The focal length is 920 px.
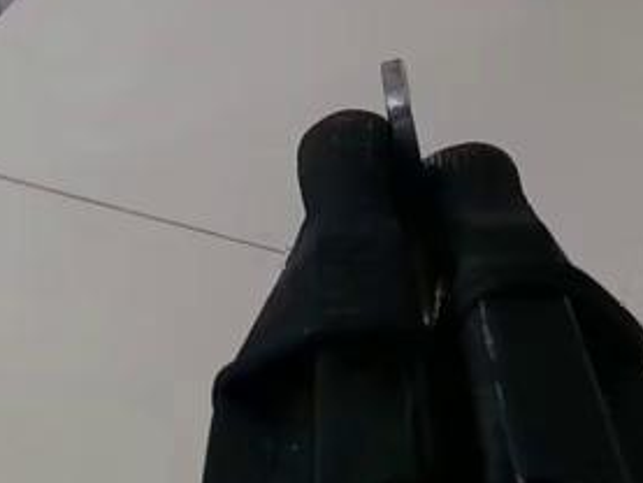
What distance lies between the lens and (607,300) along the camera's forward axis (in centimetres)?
7.4

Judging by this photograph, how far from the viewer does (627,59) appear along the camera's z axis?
29.3cm

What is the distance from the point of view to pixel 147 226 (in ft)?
1.269

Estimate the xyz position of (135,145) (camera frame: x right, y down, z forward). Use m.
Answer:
(-0.090, -0.047, 0.442)

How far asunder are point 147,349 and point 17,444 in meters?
0.060

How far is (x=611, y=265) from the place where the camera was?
248 mm

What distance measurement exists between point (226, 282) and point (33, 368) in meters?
0.092

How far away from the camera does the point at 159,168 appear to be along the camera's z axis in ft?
1.355

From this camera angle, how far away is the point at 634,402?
6.8cm

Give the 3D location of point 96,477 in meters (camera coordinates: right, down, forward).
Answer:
(-0.073, 0.076, 0.306)

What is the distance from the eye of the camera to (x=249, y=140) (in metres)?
0.386

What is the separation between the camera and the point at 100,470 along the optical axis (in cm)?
30.6

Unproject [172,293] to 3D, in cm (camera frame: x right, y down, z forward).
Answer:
(-5.6, 1.9, 34.7)

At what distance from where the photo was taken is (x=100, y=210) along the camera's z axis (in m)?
0.419
